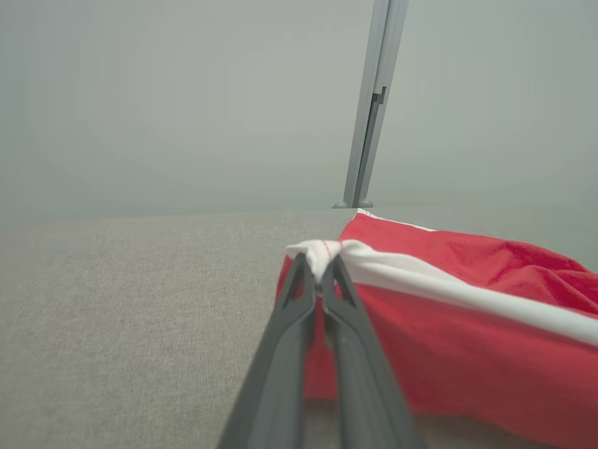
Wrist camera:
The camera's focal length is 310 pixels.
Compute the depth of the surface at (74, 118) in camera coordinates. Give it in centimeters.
56.7
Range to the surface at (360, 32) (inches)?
23.1
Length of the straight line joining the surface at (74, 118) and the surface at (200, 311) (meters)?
0.521
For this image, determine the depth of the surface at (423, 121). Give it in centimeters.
70.3
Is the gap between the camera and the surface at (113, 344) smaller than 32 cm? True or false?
True.
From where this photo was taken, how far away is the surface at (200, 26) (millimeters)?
537
